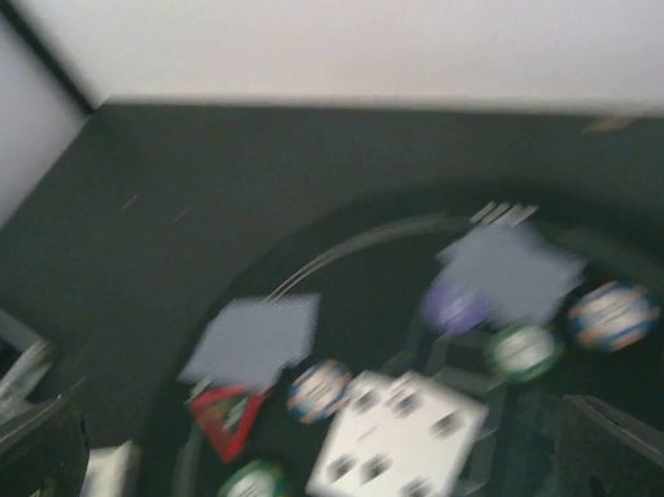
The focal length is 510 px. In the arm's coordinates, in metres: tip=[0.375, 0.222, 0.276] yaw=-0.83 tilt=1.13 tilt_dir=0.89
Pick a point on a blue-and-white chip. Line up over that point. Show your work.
Blue-and-white chip: at (317, 392)
Spot straight below the gripper: below the image
Error right in the image: about -0.084 m
Error up in the image: about 0.114 m
Image right, in the arm's axes = (cos(yaw), sin(yaw)) = (cos(-0.83), sin(-0.83)) = (0.675, -0.738)
Image up, in the arm's axes = (-sin(yaw), cos(yaw)) = (0.738, 0.675)
Move = error right * image right + error up * image up = -0.084 * (0.675, -0.738) + 0.114 * (0.738, 0.675) = (0.027, 0.139) m
Target = tip + move = (0.375, 0.222) + (0.027, 0.139) = (0.402, 0.361) m
Distance to move = sqrt(0.027^2 + 0.139^2) = 0.142 m
Lined up to begin with (within 0.02 m)? 0.142 >= 0.02, so no
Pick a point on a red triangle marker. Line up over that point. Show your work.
Red triangle marker: at (225, 412)
Spot straight below the gripper: below the image
Error right in the image: about -0.158 m
Error up in the image: about 0.105 m
Image right, in the arm's axes = (cos(yaw), sin(yaw)) = (cos(-0.83), sin(-0.83)) = (0.675, -0.738)
Image up, in the arm's axes = (-sin(yaw), cos(yaw)) = (0.738, 0.675)
Move = error right * image right + error up * image up = -0.158 * (0.675, -0.738) + 0.105 * (0.738, 0.675) = (-0.029, 0.187) m
Target = tip + move = (0.375, 0.222) + (-0.029, 0.187) = (0.346, 0.409) m
Distance to move = sqrt((-0.029)^2 + 0.187^2) = 0.189 m
Lined up to begin with (within 0.02 m)? 0.189 >= 0.02, so no
